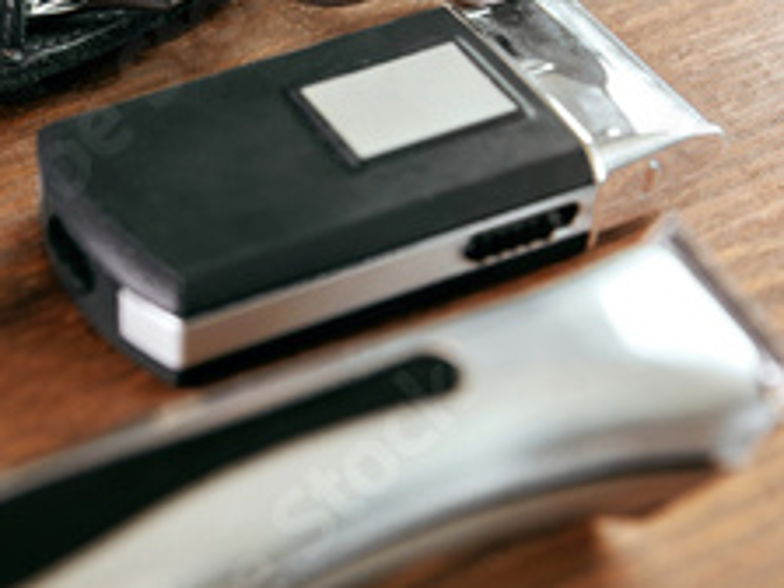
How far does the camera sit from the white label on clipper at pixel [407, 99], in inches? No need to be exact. 16 inches
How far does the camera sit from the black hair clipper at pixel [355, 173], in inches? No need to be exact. 16 inches
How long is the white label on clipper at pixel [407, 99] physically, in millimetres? 28 millimetres
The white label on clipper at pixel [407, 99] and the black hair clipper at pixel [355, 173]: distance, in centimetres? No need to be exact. 2 centimetres
